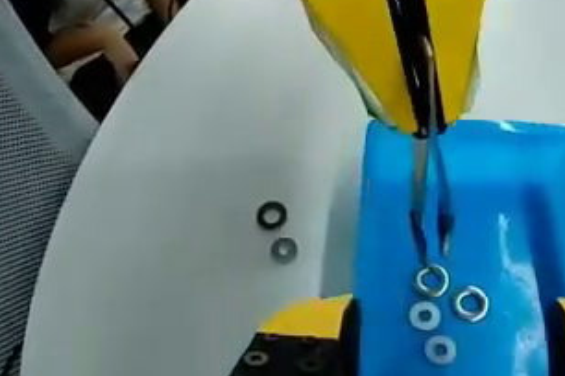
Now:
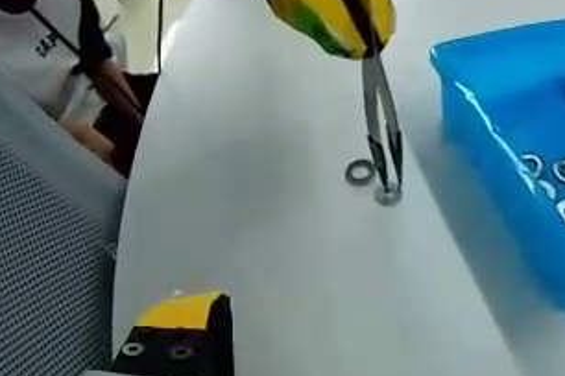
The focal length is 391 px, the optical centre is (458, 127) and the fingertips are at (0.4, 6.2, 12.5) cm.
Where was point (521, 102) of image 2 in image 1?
[479, 198]
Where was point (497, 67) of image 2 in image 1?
[471, 153]
